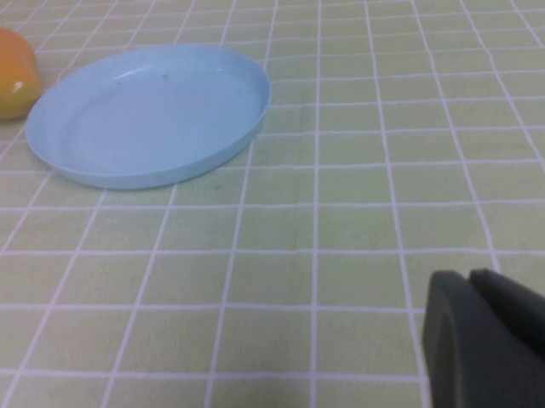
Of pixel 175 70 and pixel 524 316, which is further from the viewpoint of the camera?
pixel 175 70

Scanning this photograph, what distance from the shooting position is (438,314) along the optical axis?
0.11 m

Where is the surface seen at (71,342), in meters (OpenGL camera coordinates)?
(-0.106, -0.068, -0.276)

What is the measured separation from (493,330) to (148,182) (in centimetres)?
29.8

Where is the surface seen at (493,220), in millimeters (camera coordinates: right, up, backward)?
(135, -3, -317)

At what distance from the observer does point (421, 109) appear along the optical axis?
41.4 cm

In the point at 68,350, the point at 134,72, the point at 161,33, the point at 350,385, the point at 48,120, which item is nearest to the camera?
the point at 350,385

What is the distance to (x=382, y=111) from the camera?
417mm

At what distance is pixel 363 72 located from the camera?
0.47 m

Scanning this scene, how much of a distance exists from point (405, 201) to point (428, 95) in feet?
0.45

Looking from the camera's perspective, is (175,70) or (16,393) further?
(175,70)

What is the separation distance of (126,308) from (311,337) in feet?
0.34

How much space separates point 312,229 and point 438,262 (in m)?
0.08

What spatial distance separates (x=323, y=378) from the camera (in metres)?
0.25

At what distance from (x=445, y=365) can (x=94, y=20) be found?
62.2 centimetres

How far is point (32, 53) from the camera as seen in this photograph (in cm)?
47.9

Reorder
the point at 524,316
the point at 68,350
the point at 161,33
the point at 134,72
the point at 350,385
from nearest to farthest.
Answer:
the point at 524,316
the point at 350,385
the point at 68,350
the point at 134,72
the point at 161,33

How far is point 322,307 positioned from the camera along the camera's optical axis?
279mm

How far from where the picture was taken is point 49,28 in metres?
0.61

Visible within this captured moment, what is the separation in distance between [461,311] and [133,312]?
0.23 m

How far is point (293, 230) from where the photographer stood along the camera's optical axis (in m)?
0.32

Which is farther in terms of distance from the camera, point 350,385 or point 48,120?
point 48,120

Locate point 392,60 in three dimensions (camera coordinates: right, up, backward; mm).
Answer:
(111, 142, -479)
